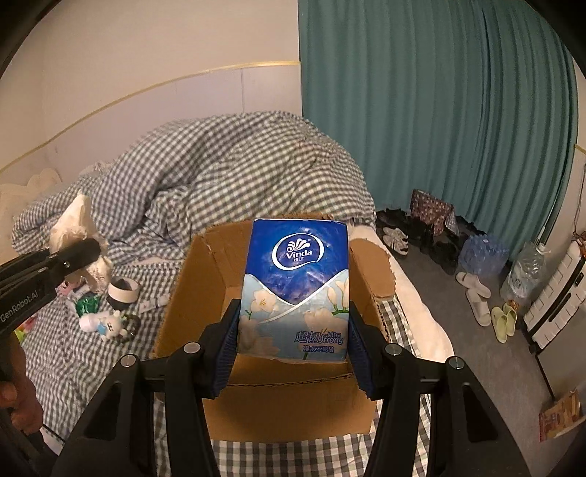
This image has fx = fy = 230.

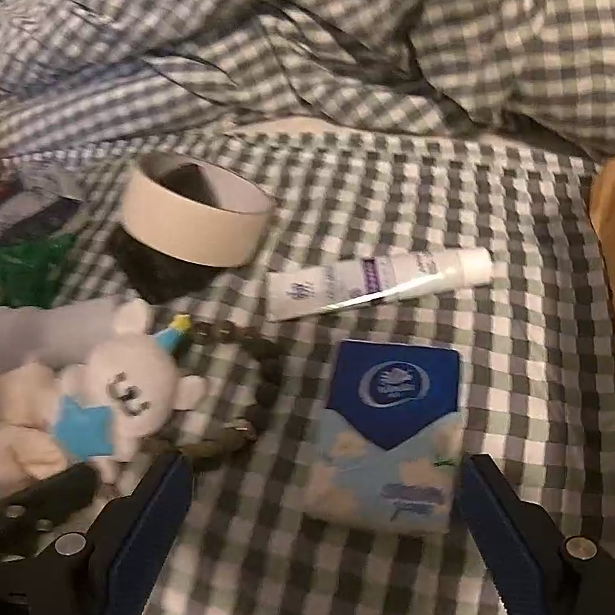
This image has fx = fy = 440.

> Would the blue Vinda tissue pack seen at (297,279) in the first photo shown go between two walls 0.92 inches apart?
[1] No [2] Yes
1
